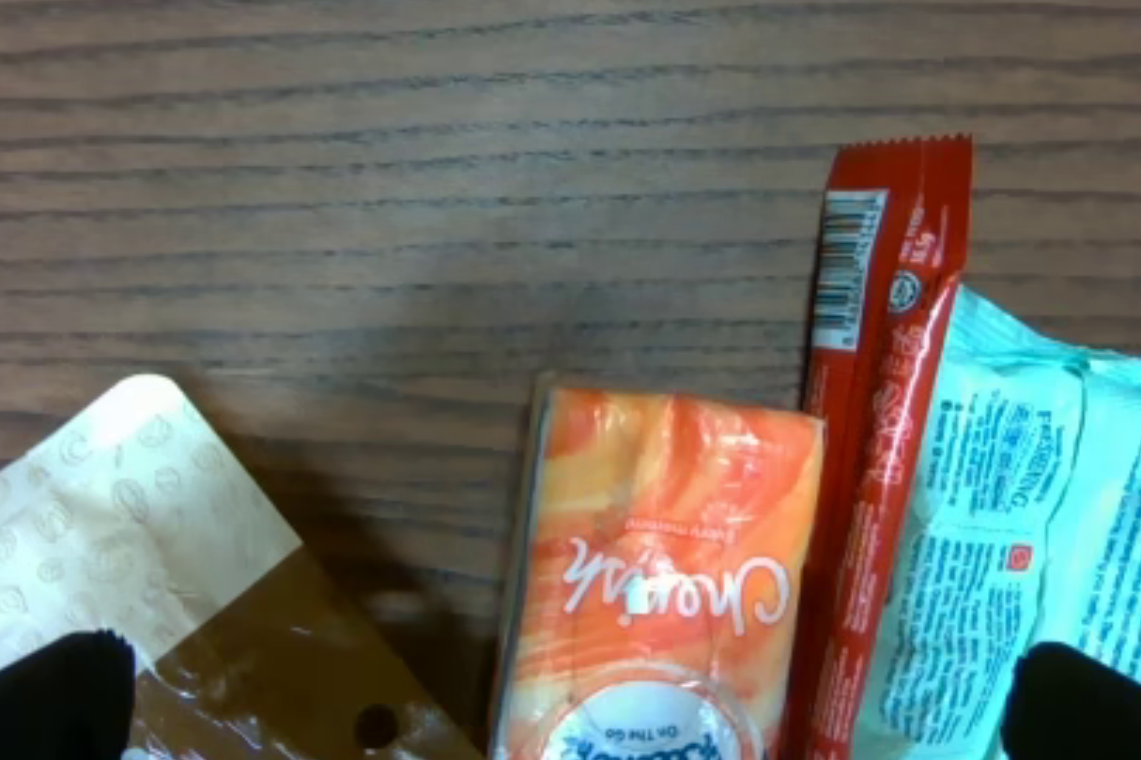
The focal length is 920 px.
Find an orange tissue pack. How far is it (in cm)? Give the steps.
Location: (669, 494)
Endpoints: (512, 583), (794, 624)
Size in pixels = √((794 - 512)² + (624 - 583)²) = 285 px
Physical size ≈ 5.1 cm
Depth = focal length · physical size / size in pixels = 920 · 5.1 / 285 = 16.5 cm
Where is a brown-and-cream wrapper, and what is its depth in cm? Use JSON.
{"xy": [122, 536], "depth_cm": 16.1}
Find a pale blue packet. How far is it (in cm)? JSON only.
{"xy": [1094, 519], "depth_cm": 17.0}
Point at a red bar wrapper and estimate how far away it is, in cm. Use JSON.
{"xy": [900, 184], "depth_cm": 17.3}
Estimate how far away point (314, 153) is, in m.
0.179
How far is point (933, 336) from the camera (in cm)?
16.4
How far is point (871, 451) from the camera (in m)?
0.167
